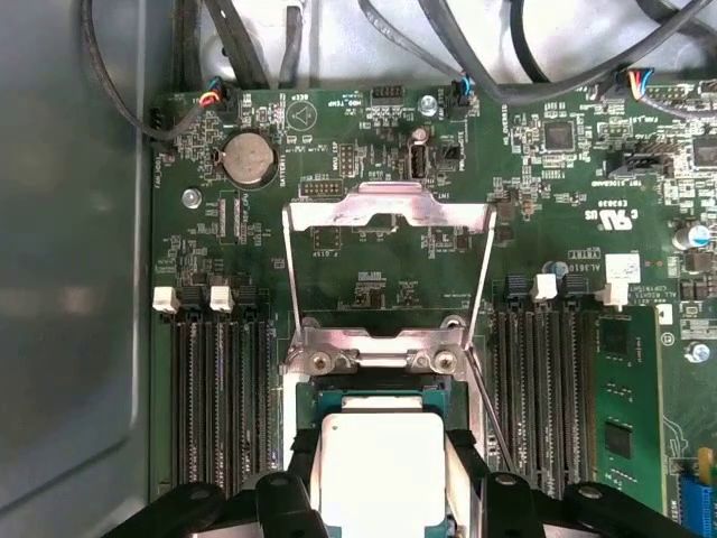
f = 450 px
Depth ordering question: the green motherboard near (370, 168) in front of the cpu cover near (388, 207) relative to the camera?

Nope.

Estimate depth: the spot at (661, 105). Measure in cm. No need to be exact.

About 16 centimeters.

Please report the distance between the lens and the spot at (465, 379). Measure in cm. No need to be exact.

About 17 centimeters.

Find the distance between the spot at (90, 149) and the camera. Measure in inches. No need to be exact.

About 6 inches.

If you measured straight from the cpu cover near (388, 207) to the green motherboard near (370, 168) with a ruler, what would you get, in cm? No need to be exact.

About 6 centimeters.

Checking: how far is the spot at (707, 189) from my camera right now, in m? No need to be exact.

About 0.17 meters.

